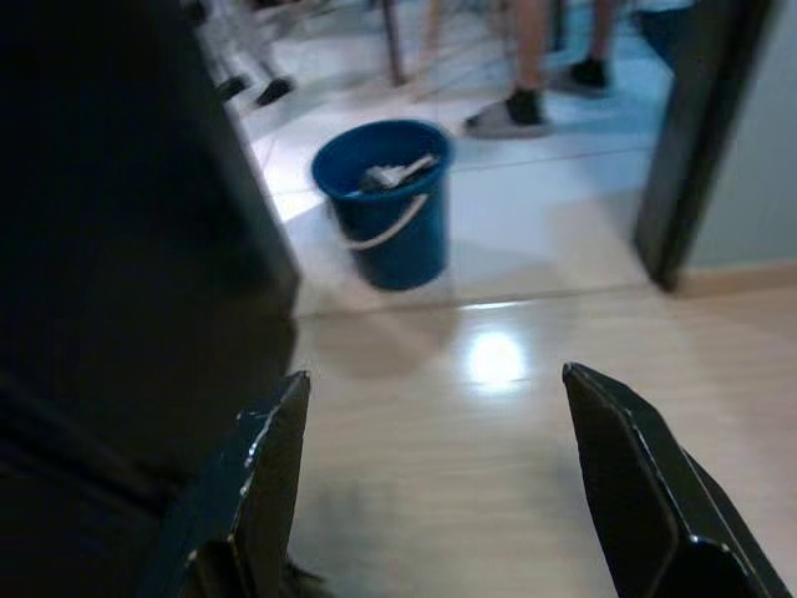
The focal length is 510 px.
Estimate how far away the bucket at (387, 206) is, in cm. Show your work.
True size ~ 24.1 cm
Endpoints: (339, 231), (448, 176)
Size in the image = sqrt((448 - 339)**2 + (231 - 176)**2) = 122 px
Distance = focal length * true size / size in the image = 510 * 24.1 / 122 = 100.7 cm
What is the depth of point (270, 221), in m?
1.05
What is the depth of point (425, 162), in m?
1.09
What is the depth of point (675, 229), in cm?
93.3
